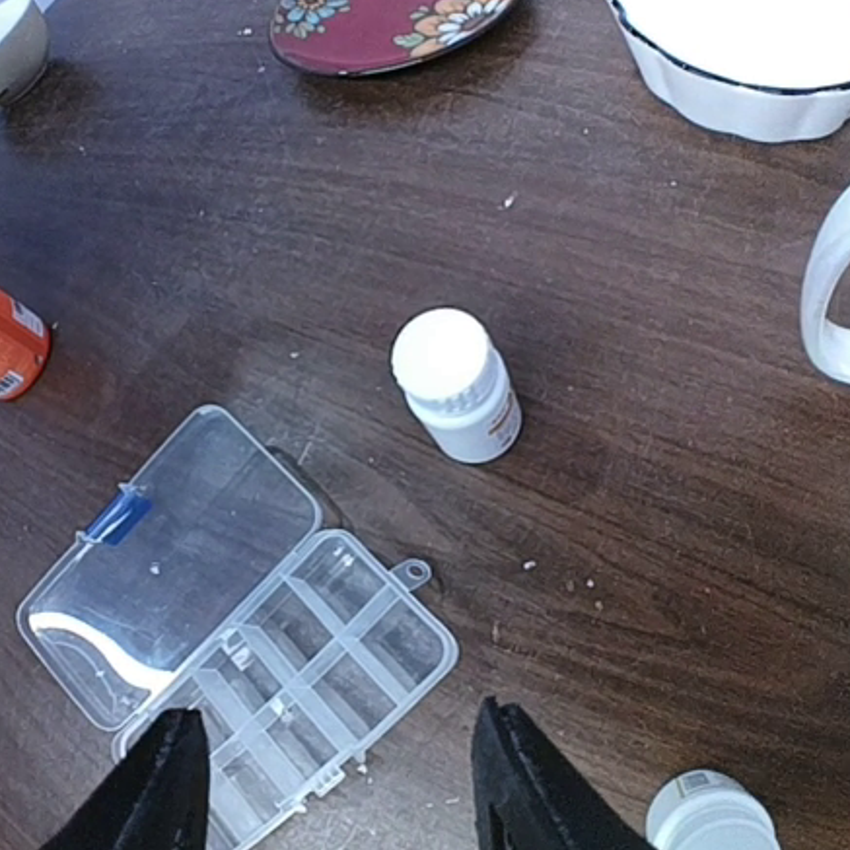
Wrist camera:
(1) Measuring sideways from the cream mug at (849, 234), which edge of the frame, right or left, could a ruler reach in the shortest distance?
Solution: right
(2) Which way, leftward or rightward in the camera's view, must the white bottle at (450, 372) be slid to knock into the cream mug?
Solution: rightward
